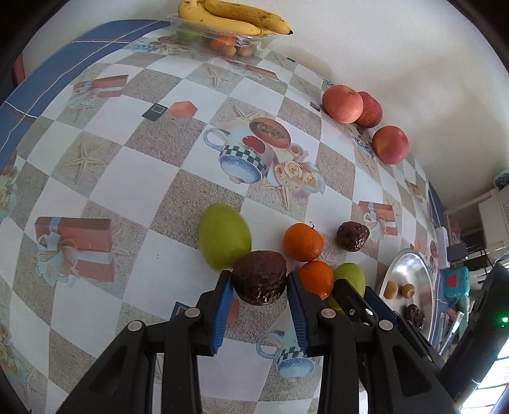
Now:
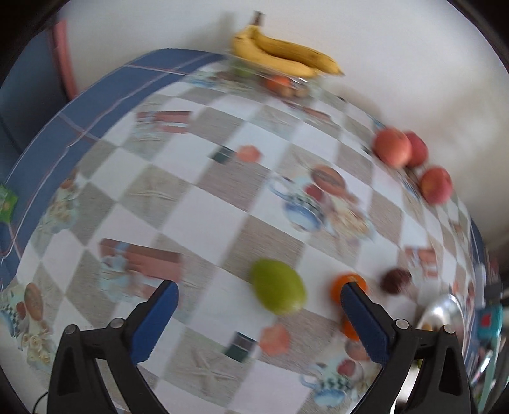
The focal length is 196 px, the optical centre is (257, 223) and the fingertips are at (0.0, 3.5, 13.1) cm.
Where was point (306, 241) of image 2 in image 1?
[245, 194]
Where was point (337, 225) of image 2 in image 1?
[280, 177]
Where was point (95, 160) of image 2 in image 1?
[32, 139]
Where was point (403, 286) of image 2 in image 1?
[361, 241]
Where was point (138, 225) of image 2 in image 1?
[69, 196]
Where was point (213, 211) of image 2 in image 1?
[144, 170]
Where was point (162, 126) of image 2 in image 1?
[97, 93]
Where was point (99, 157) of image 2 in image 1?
[36, 135]
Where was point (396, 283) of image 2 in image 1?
[353, 237]
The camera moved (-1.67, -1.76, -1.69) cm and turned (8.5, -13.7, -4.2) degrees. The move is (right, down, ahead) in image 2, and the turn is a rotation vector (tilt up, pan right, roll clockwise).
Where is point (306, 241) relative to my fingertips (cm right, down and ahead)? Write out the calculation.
Match in image 1: (245, 194)
Lens distortion: small
Corrected for the turn = (245, 194) rotated by (-8.5, 13.7, 4.2) degrees = (293, 224)
Shift in y = 224 - 241 = -17 px
Pixels from centre = 224 - 223 = 1 px
Depth = (focal length × move down - pixels from centre × move ahead) / shift = (196 × (-1.76) - 1 × (-1.69)) / (-17) = (-344.96 - (-1.69)) / (-17) = -343.27 / (-17) = 20.2 cm
Right of the camera ≈ 5.2 cm
Down from the camera ≈ 1.9 cm
From the fingertips = (right, down, depth) - fingertips = (5.2, 1.9, 20.2) - (0.0, 3.5, 13.1) = (5.2, -1.6, 7.1) cm
If I closed now, would that point be between the fingertips? no
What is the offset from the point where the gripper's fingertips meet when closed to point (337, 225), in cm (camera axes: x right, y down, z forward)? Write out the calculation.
Match in image 1: (280, 177)
Lens distortion: too large to triangulate
Depth by eye ≈ 21.2 cm
Right of the camera ≈ 9.2 cm
Down from the camera ≈ 0.2 cm
From the fingertips = (right, down, depth) - fingertips = (9.2, 0.2, 21.2) - (0.0, 3.5, 13.1) = (9.2, -3.3, 8.1) cm
If I closed now, would that point be between the fingertips? no
